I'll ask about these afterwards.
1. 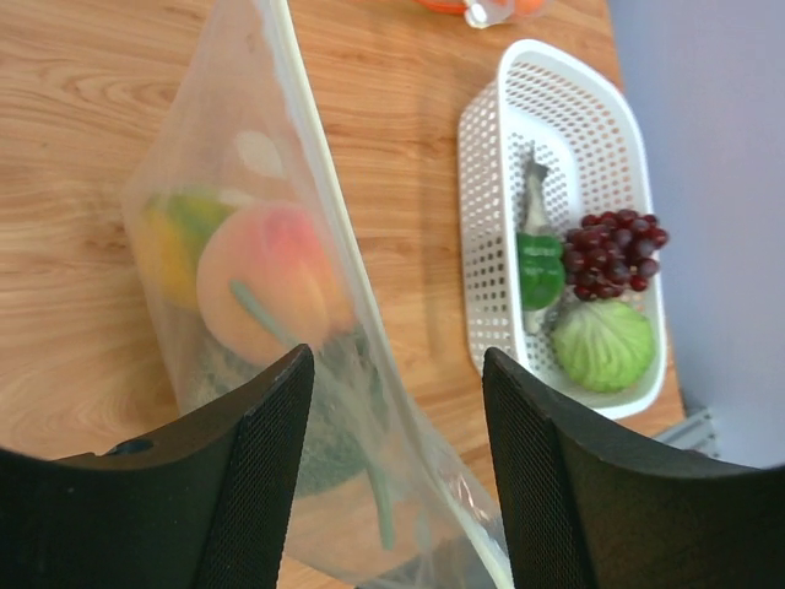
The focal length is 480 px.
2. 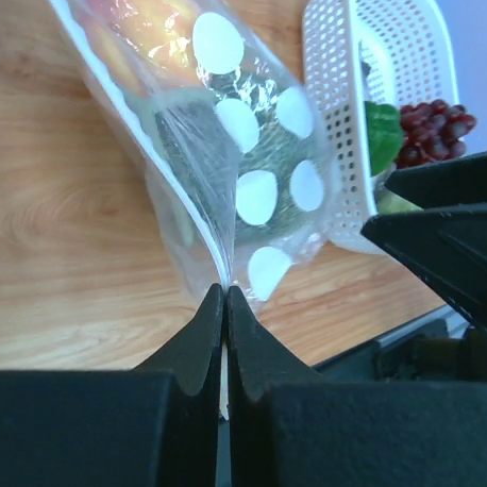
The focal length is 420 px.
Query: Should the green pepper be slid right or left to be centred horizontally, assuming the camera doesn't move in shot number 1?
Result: Left
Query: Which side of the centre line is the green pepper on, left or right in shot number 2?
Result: Right
